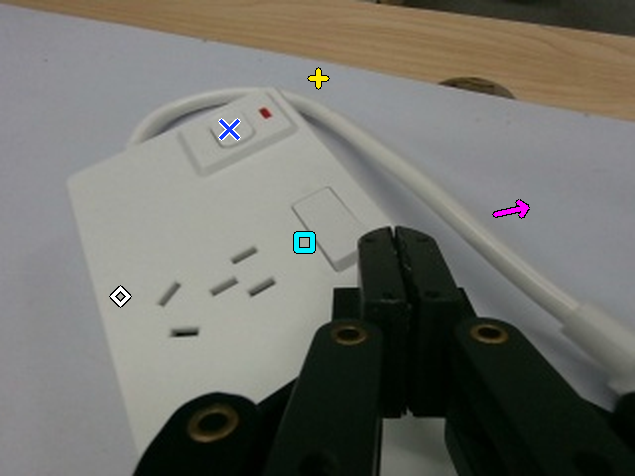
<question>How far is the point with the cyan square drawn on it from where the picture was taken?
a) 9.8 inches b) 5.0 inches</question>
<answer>b</answer>
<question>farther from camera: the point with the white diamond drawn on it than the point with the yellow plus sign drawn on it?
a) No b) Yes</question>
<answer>a</answer>
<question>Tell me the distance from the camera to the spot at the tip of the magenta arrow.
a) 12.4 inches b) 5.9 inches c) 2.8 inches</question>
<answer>b</answer>
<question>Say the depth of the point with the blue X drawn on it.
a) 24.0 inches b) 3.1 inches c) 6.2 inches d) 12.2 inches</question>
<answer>c</answer>
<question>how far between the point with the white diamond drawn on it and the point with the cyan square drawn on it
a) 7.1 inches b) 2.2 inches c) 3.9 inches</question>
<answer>b</answer>
